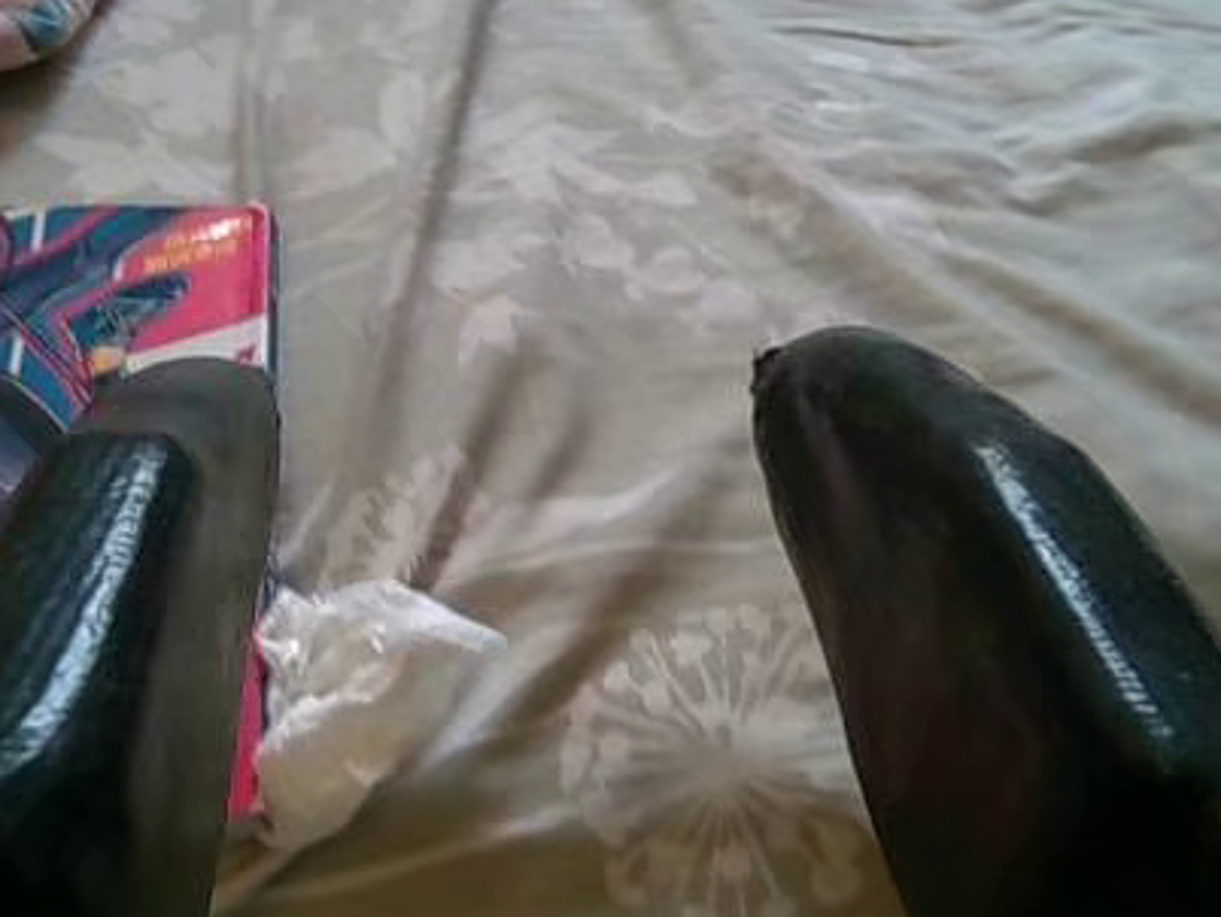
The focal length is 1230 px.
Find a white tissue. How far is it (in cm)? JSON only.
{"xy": [369, 660], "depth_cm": 26.9}
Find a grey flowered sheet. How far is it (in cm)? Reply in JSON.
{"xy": [633, 40], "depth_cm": 48.7}
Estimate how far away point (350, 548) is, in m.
0.319
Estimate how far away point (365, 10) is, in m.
0.490
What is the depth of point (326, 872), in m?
0.271
